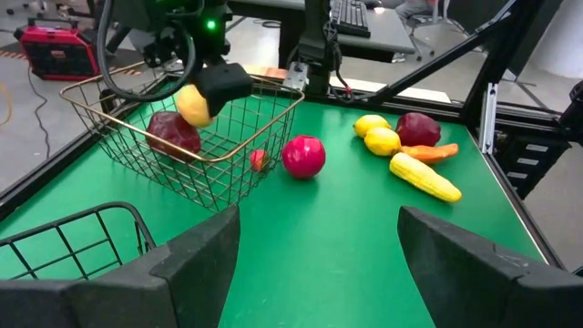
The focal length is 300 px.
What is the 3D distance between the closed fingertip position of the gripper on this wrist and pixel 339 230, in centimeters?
31.5

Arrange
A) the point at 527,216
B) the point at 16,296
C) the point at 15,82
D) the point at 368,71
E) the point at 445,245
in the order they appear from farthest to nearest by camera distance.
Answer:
the point at 15,82 → the point at 368,71 → the point at 527,216 → the point at 445,245 → the point at 16,296

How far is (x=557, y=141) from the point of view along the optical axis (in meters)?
0.687

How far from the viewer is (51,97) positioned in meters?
2.311

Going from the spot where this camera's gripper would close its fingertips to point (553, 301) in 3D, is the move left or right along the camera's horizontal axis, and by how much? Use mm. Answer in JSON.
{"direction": "right", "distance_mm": 34}

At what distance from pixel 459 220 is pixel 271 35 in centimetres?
383.5

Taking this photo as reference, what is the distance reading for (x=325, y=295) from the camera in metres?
0.336

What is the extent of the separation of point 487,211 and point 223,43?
1.546ft

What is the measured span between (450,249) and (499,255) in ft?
0.036

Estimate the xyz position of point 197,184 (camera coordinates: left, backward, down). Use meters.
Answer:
(0.150, -0.457, 0.027)

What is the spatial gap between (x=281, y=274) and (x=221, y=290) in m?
0.280

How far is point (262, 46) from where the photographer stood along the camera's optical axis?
3470 millimetres

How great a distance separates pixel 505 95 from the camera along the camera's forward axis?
3.256 m

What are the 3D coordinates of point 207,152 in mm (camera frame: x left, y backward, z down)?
(153, -518, -25)

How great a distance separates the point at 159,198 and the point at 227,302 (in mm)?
193

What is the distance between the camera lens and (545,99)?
323.0 centimetres

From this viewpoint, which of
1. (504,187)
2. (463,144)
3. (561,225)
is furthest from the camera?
(561,225)

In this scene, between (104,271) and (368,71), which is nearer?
(104,271)

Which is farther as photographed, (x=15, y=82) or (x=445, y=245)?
(x=15, y=82)

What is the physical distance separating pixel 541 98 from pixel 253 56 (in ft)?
10.562

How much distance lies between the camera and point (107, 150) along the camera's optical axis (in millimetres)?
498

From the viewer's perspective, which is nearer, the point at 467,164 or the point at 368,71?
the point at 467,164

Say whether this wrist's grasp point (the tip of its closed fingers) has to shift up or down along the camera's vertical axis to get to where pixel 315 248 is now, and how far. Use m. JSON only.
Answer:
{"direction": "down", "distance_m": 0.087}

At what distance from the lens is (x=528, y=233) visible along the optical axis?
0.441 m

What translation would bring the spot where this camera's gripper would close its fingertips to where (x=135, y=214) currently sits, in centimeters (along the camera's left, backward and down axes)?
(14.3, -13.5, 2.1)

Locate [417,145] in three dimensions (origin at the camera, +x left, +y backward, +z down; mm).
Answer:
(-234, -559, -41)

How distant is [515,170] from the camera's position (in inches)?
29.32
